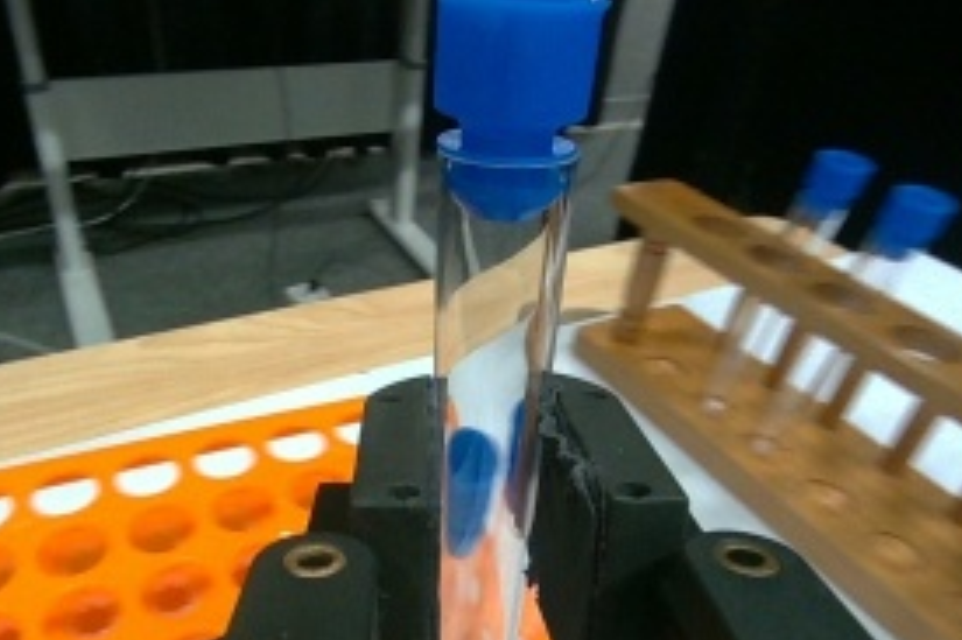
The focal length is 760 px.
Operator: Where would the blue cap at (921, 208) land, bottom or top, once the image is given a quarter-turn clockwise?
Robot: bottom
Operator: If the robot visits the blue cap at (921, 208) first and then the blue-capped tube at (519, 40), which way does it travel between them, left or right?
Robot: left
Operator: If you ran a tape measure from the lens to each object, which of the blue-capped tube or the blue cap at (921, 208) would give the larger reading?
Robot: the blue cap
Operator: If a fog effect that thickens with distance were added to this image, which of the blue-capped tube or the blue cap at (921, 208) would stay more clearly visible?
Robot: the blue-capped tube
